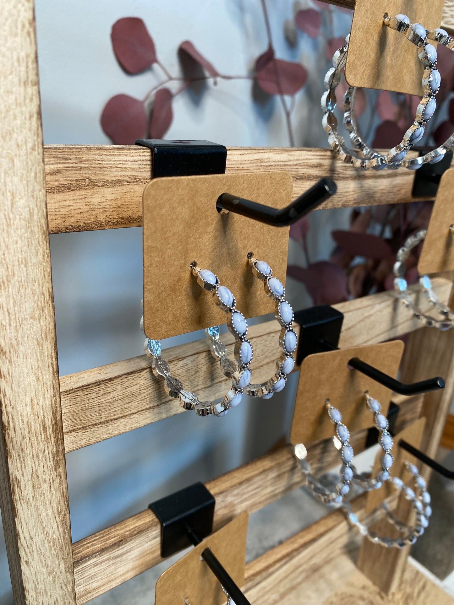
If I'm looking through this camera, how far away is the brown cardboard display card at (209,246)? Answer in cm.

19.9

In the real world, how wide is the brown cardboard display card at (209,246)? Answer in cm.

5.1

Guess how far the black metal bracket at (329,340) is from the lens. Answer in cm.

26.6

Could you tell me how long the black metal bracket at (329,340) is in the real world? Answer in cm.

6.4

I'd like the distance from the camera to the maroon leaf at (363,244). Answer in cm.

34.8

